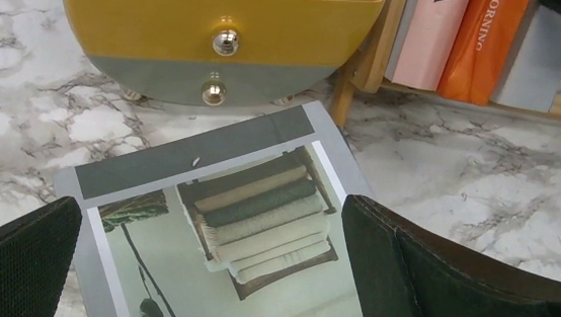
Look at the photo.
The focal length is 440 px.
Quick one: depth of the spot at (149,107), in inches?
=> From the lens, the spot at (149,107) is about 17.0 in away.
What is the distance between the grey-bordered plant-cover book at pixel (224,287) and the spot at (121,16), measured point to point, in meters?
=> From the grey-bordered plant-cover book at pixel (224,287) to the spot at (121,16) it is 0.203 m.
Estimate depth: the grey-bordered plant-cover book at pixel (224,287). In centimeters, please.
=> The estimated depth of the grey-bordered plant-cover book at pixel (224,287) from the camera is 20.5 cm.
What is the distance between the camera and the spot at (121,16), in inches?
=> The spot at (121,16) is at a depth of 11.7 in.
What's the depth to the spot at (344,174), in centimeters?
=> From the lens, the spot at (344,174) is about 24.8 cm away.
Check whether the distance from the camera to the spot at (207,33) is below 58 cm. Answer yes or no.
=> Yes.
